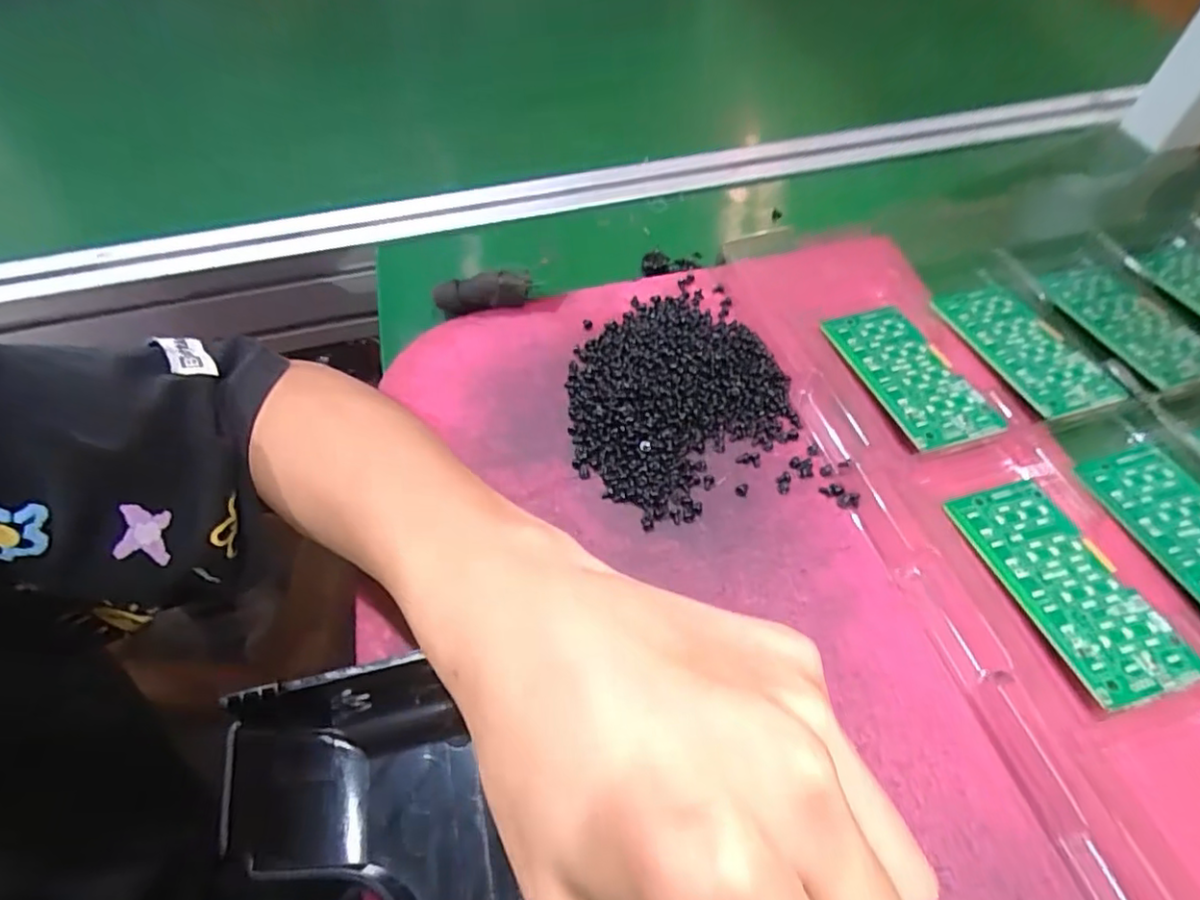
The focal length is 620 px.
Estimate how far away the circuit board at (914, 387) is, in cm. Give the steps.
Edge pixels: (845, 315), (969, 442)
Physical span ≈ 9.0 cm
Span in the image = sqrt((969 - 845)^2 + (442 - 315)^2) = 177 px
Depth = focal length * physical span / span in the image = 620 * 9.0 / 177 = 31.5 cm
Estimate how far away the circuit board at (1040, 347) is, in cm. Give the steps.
Edge pixels: (931, 300), (1127, 396)
Physical span ≈ 11.5 cm
Span in the image = sqrt((1127 - 931)^2 + (396 - 300)^2) = 218 px
Depth = focal length * physical span / span in the image = 620 * 11.5 / 218 = 32.7 cm
